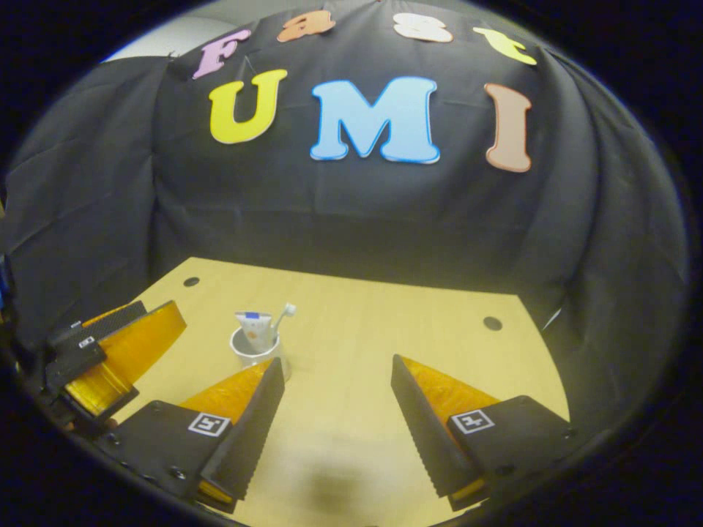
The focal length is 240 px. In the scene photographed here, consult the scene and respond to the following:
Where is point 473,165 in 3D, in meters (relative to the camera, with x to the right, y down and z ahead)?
(0.342, -0.309, 0.540)

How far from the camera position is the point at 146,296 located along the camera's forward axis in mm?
503

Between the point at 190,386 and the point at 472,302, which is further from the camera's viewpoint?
the point at 472,302

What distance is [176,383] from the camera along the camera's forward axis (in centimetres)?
28.7

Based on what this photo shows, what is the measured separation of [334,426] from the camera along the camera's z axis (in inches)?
10.68

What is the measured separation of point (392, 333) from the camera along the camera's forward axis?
0.470 metres

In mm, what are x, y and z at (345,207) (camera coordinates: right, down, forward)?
(-17, -185, 668)

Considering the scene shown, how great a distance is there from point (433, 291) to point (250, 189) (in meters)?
0.676

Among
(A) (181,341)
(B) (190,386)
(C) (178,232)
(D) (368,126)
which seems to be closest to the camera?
(B) (190,386)

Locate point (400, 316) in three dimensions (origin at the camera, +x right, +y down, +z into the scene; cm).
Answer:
(11.3, 13.8, 52.2)

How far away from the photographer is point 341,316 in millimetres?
520

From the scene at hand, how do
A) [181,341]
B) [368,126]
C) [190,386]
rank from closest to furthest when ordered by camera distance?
[190,386] < [181,341] < [368,126]

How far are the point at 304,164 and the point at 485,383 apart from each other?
76.6 cm

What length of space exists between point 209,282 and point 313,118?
0.641m

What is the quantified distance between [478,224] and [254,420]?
0.705 meters

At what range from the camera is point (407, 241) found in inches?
26.49

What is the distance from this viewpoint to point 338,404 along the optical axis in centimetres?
31.1

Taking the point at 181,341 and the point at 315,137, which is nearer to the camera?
the point at 181,341

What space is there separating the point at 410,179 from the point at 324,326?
1.588ft

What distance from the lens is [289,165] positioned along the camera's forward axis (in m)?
0.643

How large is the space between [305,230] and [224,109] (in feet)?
2.017

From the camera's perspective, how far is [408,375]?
11.5 cm
